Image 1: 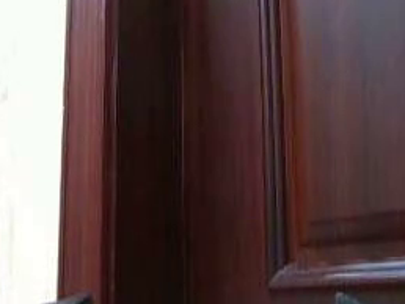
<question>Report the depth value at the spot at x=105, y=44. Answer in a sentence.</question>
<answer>From the lens, the spot at x=105, y=44 is about 0.555 m away.</answer>
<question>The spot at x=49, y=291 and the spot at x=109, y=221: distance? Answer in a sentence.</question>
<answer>The spot at x=49, y=291 and the spot at x=109, y=221 sit about 0.119 m from each other.</answer>
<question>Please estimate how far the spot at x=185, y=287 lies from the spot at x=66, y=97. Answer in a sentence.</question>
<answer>The segment joining the spot at x=185, y=287 and the spot at x=66, y=97 has a length of 0.209 m.</answer>
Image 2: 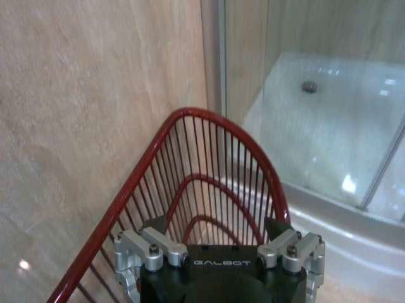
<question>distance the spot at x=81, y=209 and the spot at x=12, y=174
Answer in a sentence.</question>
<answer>Taking depth into account, the spot at x=81, y=209 and the spot at x=12, y=174 are 0.089 m apart.</answer>
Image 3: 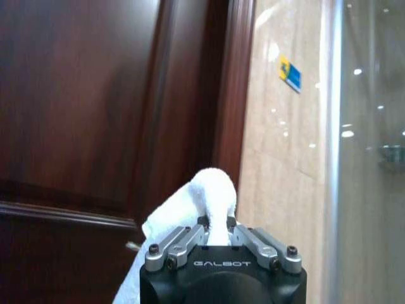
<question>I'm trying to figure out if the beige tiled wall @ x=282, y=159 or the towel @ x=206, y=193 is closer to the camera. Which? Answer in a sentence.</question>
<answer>When the beige tiled wall @ x=282, y=159 and the towel @ x=206, y=193 are compared by distance to the camera, the closer is the towel.</answer>
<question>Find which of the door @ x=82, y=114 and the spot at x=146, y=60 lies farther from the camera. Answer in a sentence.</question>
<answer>Seen from the camera, of the door @ x=82, y=114 and the spot at x=146, y=60 the further one is the spot at x=146, y=60.</answer>
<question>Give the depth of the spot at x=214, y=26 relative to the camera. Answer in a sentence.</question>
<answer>From the look of it, the spot at x=214, y=26 is 0.614 m from the camera.</answer>
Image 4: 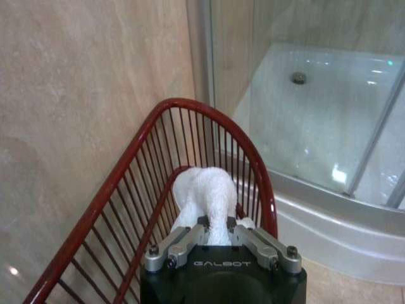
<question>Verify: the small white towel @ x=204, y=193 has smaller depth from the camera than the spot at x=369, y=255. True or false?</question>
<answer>True.</answer>
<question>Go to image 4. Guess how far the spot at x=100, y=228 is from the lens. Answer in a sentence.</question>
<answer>The picture puts the spot at x=100, y=228 at a depth of 0.328 m.</answer>
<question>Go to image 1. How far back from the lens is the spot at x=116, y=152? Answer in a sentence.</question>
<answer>The spot at x=116, y=152 has a depth from the camera of 0.541 m.</answer>
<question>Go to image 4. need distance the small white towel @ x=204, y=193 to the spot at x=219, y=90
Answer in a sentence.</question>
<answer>From the small white towel @ x=204, y=193 to the spot at x=219, y=90 it is 0.317 m.</answer>
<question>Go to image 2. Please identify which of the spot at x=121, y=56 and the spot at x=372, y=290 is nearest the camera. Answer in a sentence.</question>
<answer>Comparing the spot at x=121, y=56 and the spot at x=372, y=290, the smaller distance from the camera belongs to the spot at x=121, y=56.</answer>
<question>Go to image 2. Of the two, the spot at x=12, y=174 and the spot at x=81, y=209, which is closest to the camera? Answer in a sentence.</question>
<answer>Of the two, the spot at x=12, y=174 and the spot at x=81, y=209, the one nearest the camera is the spot at x=12, y=174.</answer>
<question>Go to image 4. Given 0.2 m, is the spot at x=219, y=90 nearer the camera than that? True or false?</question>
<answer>False.</answer>
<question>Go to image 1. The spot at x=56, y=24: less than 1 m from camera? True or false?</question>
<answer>True.</answer>
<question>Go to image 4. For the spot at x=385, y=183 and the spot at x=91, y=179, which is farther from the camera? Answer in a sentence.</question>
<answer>Measured from the camera, the farther of the spot at x=385, y=183 and the spot at x=91, y=179 is the spot at x=385, y=183.</answer>
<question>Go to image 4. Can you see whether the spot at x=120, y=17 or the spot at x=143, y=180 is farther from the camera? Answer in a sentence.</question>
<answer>Between the spot at x=143, y=180 and the spot at x=120, y=17, the one that lies farther from the camera is the spot at x=143, y=180.</answer>
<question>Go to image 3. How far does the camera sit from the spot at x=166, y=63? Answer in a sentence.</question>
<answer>The spot at x=166, y=63 sits 0.554 m from the camera.</answer>
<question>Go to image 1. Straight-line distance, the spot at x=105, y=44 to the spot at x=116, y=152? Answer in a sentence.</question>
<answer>Measured point to point, the spot at x=105, y=44 and the spot at x=116, y=152 are 0.091 m apart.</answer>
